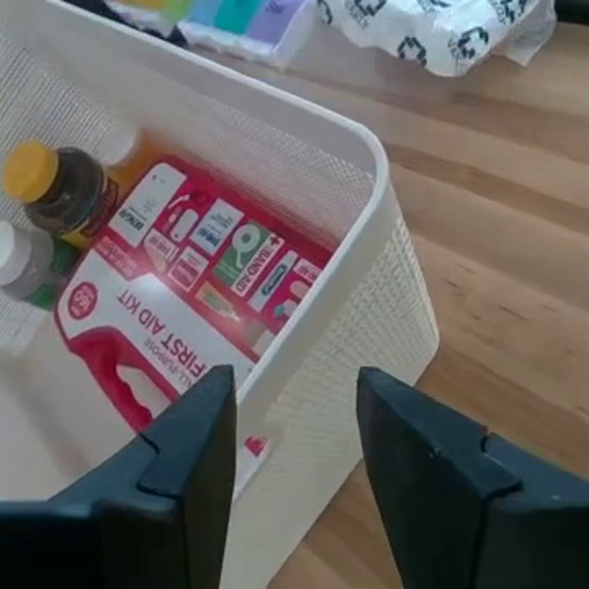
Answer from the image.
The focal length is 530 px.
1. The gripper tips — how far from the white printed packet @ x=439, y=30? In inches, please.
12.1
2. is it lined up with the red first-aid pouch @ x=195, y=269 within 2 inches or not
no
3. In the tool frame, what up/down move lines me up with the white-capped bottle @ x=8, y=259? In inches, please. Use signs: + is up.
-2.5
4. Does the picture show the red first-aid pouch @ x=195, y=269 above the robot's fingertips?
yes
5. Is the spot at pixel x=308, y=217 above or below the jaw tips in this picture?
above
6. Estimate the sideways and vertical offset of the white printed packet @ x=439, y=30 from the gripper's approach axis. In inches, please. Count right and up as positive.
[4.1, 3.8]
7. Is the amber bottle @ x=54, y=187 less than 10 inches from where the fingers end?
no
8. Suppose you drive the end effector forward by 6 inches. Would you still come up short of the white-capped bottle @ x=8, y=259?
yes
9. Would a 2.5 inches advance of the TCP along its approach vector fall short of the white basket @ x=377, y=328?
yes
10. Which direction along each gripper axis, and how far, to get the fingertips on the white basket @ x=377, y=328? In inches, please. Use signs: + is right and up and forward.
[1.6, -1.4, 4.3]
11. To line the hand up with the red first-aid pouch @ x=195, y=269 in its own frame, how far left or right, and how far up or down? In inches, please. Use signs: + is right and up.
[-2.0, -2.1]
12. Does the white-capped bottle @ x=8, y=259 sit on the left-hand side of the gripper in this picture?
yes
